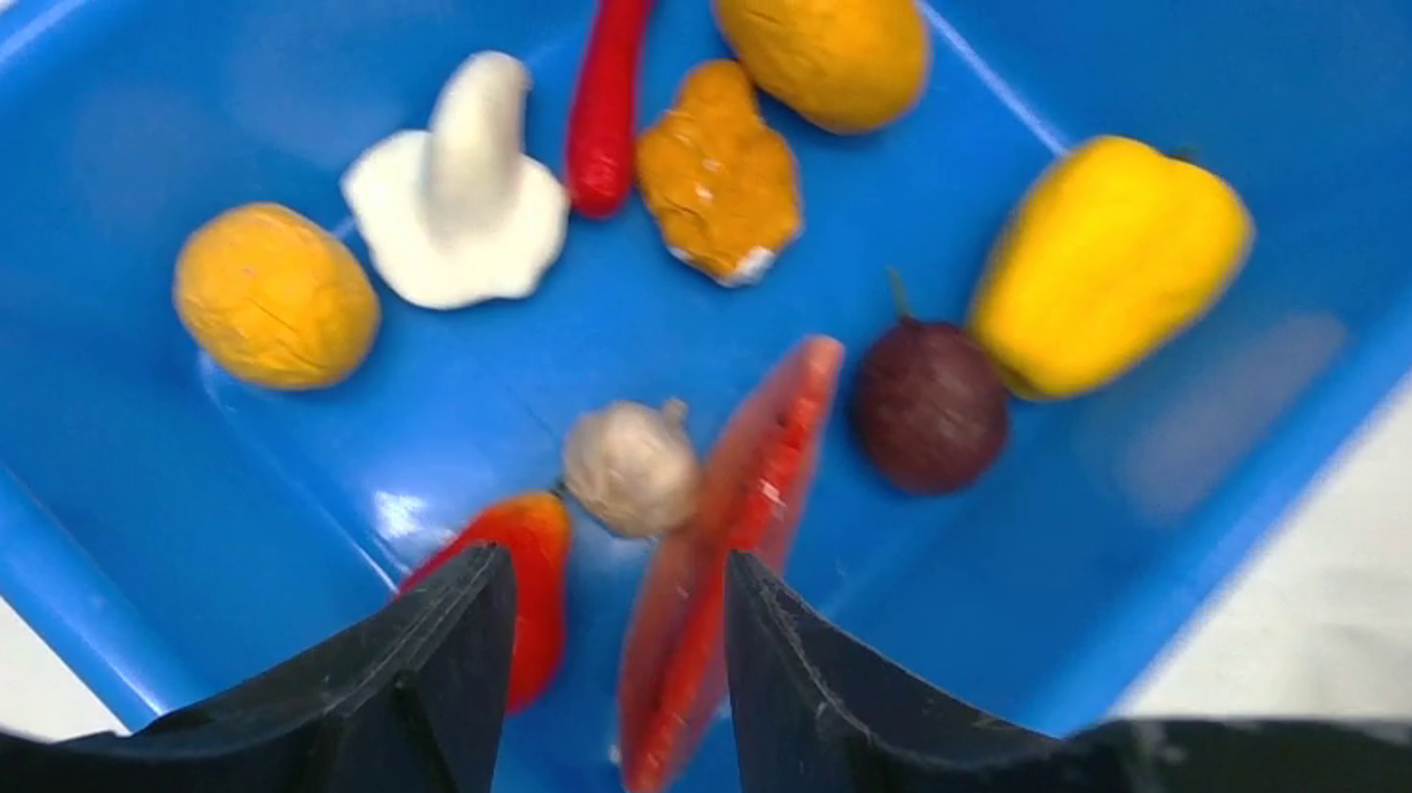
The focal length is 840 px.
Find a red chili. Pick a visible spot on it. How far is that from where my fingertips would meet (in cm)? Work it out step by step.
Where the fingertips would meet: pixel (614, 563), depth: about 14.9 cm
Red chili: pixel (598, 158), depth: about 30.6 cm
Forward = object depth - fingertip depth = 30.6 - 14.9 = 15.7 cm
Right of the fingertips: about -1.1 cm
Down from the fingertips: about -13.1 cm
Distance = sqrt(forward^2 + right^2 + down^2) = sqrt(15.7^2 + (-1.1)^2 + (-13.1)^2) = 20.5 cm
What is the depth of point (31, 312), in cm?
24.0
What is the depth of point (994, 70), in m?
0.34
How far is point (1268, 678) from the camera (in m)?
0.33
